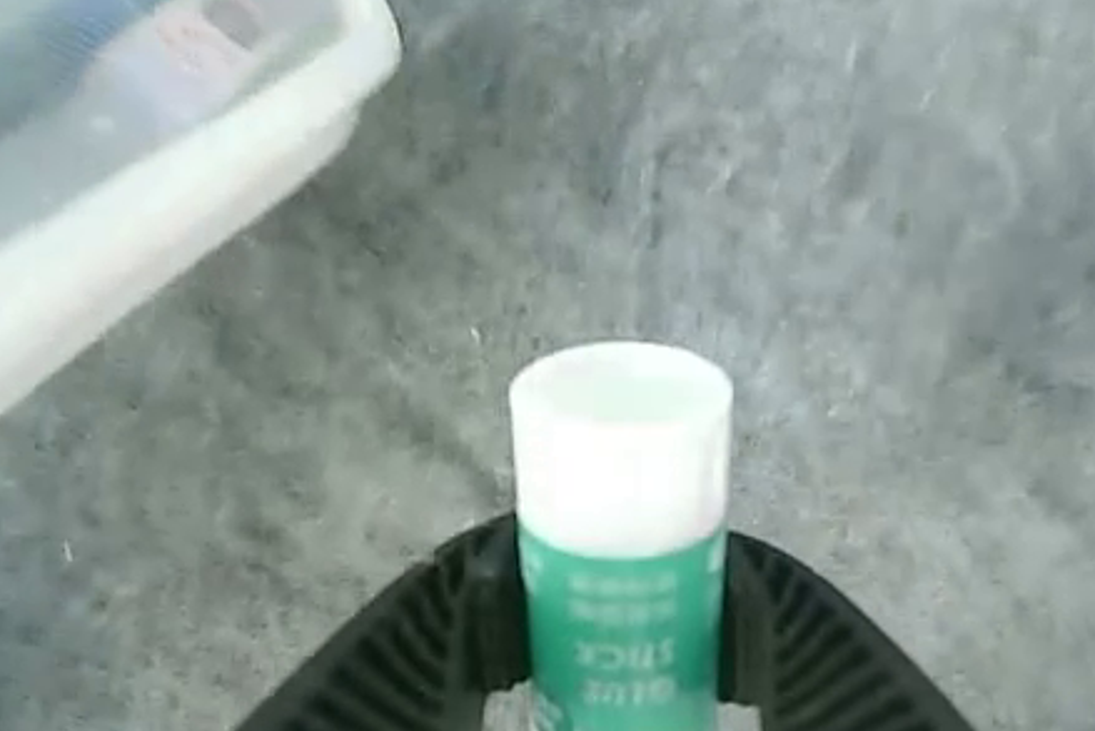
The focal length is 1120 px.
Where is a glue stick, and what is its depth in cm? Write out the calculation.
Position in the image: (619, 425)
Endpoints: (532, 658), (717, 658)
Apparent size = 717 - 532 = 185 px
True size ≈ 2.0 cm
Depth = focal length * true size / apparent size = 1120 * 2.0 / 185 = 12.1 cm
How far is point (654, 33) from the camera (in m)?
0.255
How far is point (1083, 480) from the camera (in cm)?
27.9
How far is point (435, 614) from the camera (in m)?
0.115
